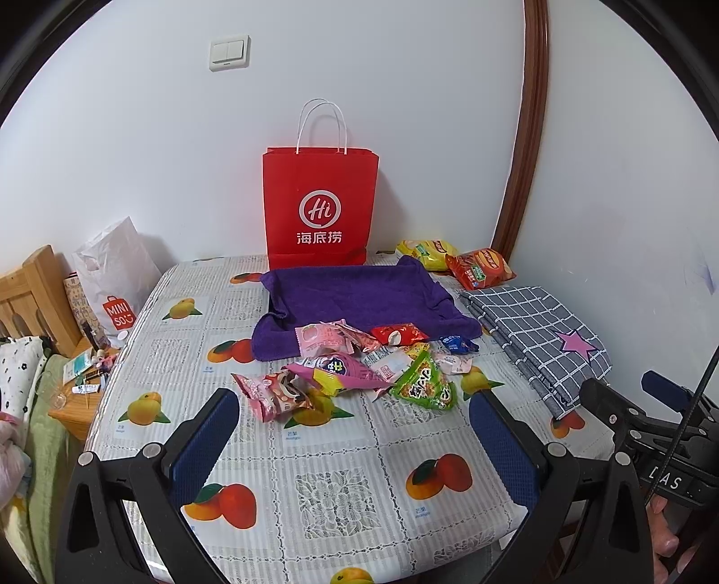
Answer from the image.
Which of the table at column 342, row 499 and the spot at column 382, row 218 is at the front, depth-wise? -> The table at column 342, row 499
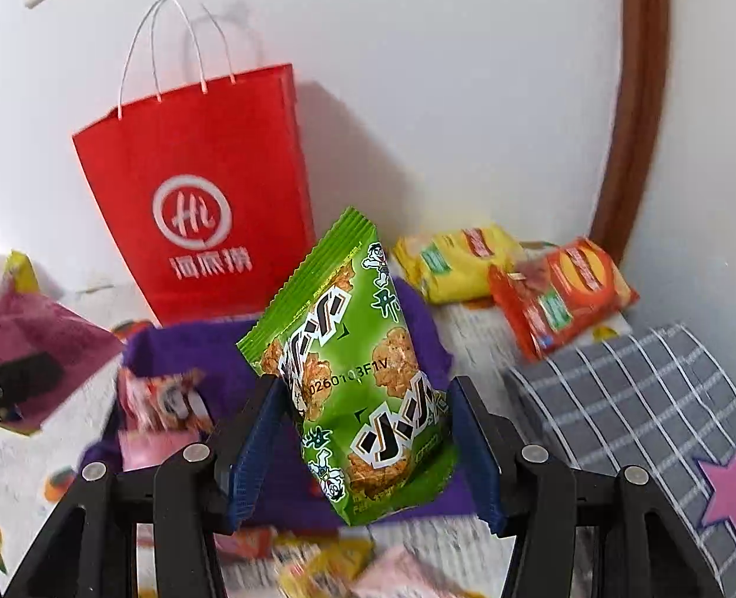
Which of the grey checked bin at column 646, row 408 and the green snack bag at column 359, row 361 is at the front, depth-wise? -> The green snack bag
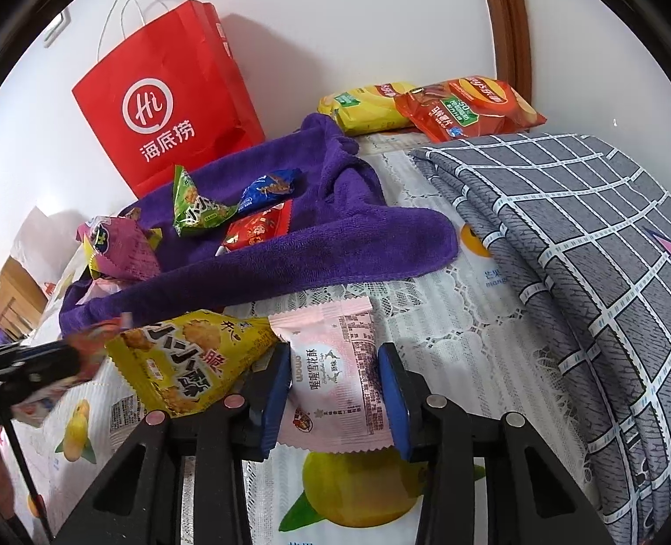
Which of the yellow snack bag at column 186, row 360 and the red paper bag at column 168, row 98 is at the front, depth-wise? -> The yellow snack bag
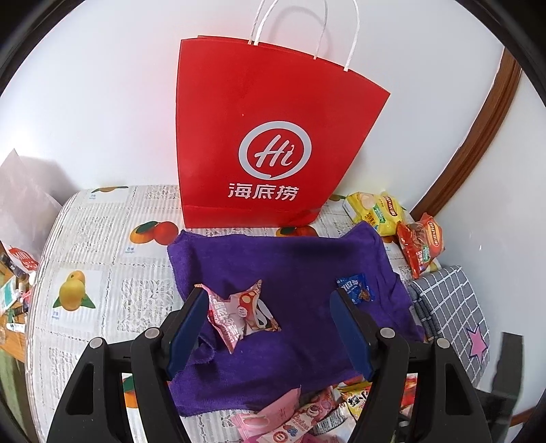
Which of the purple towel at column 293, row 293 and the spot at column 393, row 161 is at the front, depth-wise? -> The purple towel at column 293, row 293
